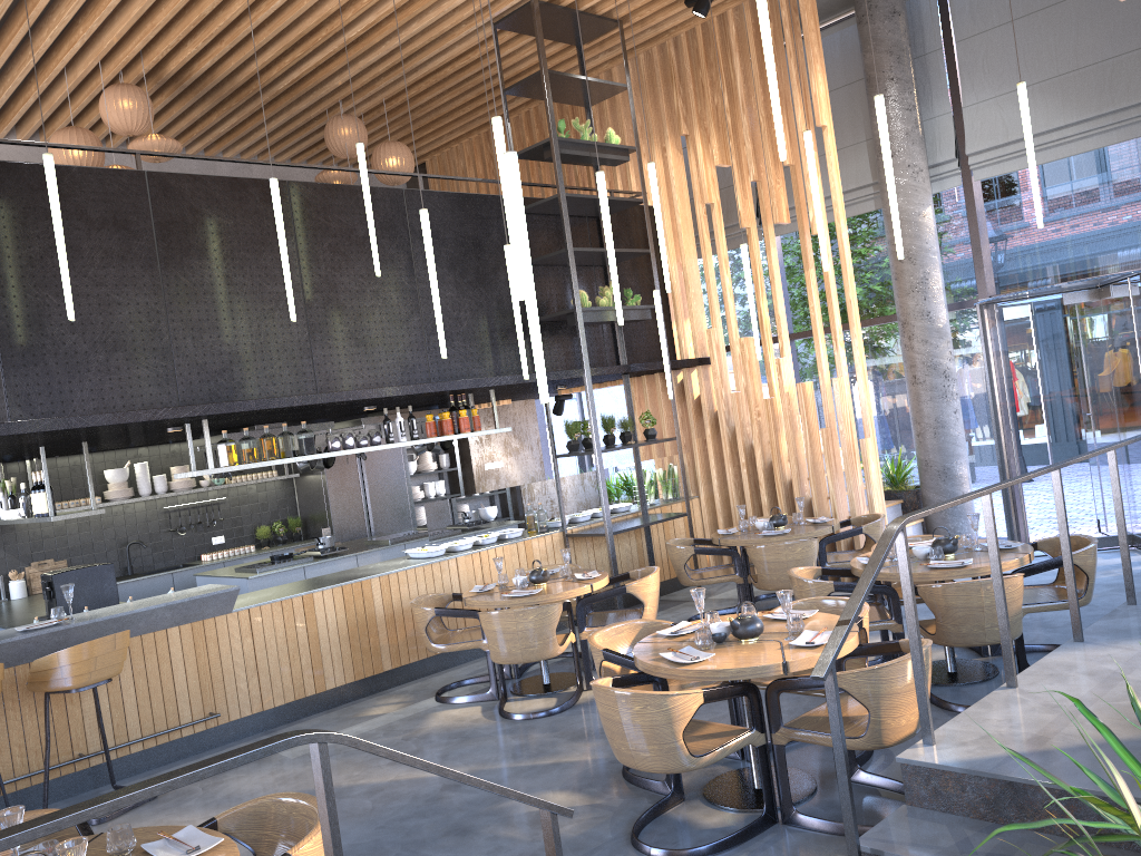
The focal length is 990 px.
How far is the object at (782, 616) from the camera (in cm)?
515.4
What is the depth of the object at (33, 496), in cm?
821.9
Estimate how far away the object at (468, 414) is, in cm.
907.6
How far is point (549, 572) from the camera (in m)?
7.68
